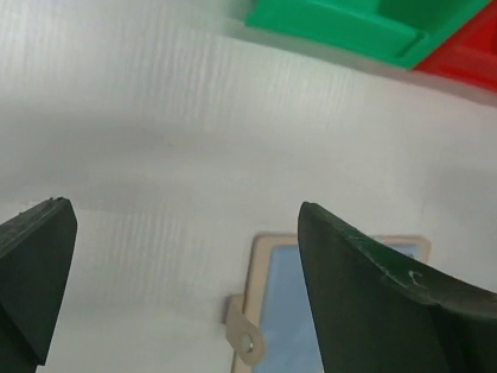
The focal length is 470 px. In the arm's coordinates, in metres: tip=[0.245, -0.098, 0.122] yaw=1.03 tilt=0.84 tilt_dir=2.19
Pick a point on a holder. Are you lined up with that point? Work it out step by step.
Holder: at (287, 323)
Where the gripper would land if lowered straight down: (105, 158)
Error right in the picture: about 0.123 m
Error up in the picture: about -0.121 m
Picture right, in the arm's axes = (cos(yaw), sin(yaw)) = (cos(1.03), sin(1.03)) = (0.515, 0.857)
Picture up, in the arm's axes = (-sin(yaw), cos(yaw)) = (-0.857, 0.515)
Move = error right * picture right + error up * picture up = 0.123 * (0.515, 0.857) + (-0.121) * (-0.857, 0.515) = (0.167, 0.043) m
Target = tip + move = (0.245, -0.098) + (0.167, 0.043) = (0.412, -0.055) m
Length of the move = sqrt(0.167^2 + 0.043^2) = 0.172 m
Lined up (within 0.02 m)? 0.172 >= 0.02, so no
